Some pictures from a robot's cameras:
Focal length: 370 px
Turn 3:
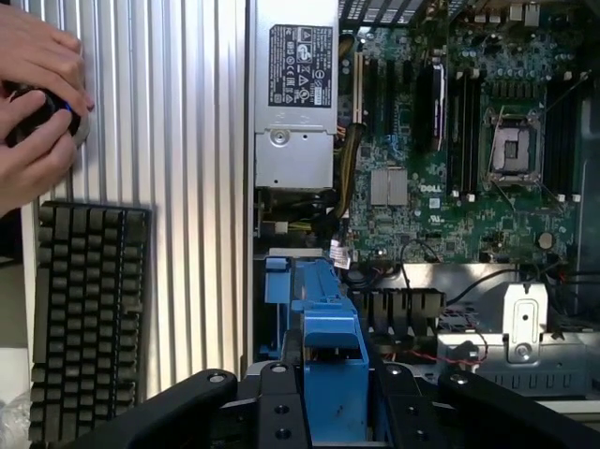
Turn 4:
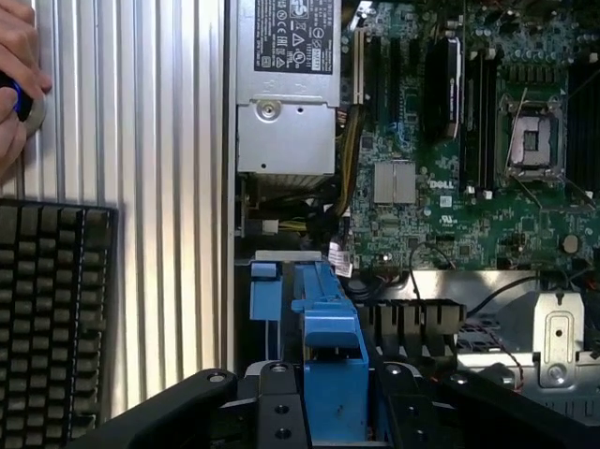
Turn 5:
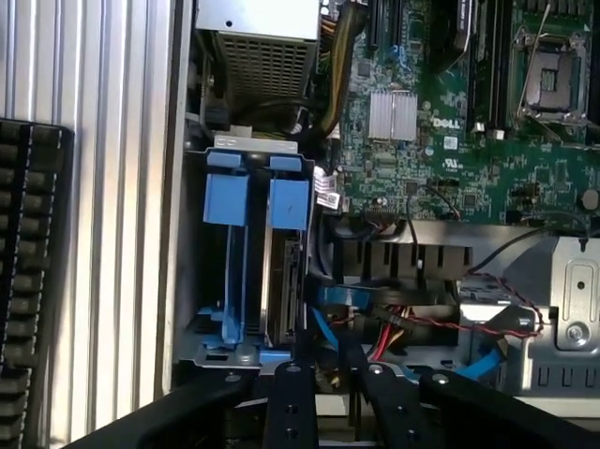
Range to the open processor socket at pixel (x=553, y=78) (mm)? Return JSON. {"estimate_mm": 356}
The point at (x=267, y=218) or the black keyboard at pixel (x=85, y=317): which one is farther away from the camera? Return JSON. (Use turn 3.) {"estimate": "black keyboard at pixel (x=85, y=317)"}
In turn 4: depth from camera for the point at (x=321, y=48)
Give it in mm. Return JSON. {"estimate_mm": 236}
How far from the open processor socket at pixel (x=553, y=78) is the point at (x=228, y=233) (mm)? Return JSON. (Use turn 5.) {"estimate_mm": 352}
